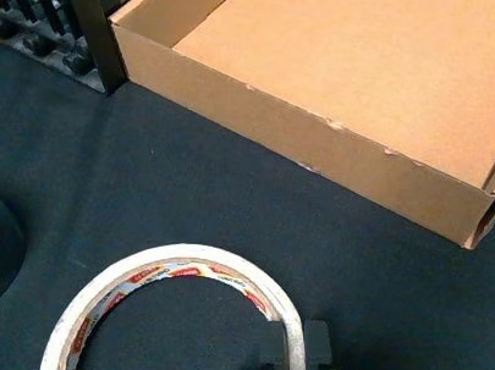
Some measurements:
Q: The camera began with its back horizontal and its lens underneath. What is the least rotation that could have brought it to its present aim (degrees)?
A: 36
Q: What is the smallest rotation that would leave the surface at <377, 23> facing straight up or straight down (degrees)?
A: 0
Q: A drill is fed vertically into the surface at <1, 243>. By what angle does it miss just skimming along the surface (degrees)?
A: 2
